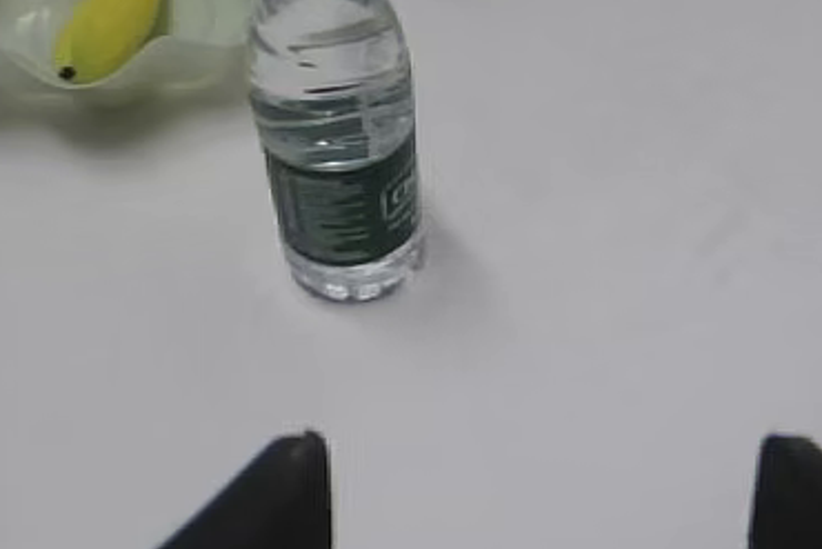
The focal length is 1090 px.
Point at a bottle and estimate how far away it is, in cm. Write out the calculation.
Position in the image: (332, 92)
Edge pixels: (251, 93), (410, 77)
Size in the image = sqrt((410 - 251)^2 + (93 - 77)^2) = 160 px
Actual size ≈ 5.5 cm
Distance from the camera = focal length * actual size / size in the image = 1090 * 5.5 / 160 = 37.5 cm
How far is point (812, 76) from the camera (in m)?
0.547
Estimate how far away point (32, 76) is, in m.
0.486
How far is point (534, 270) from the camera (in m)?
0.460
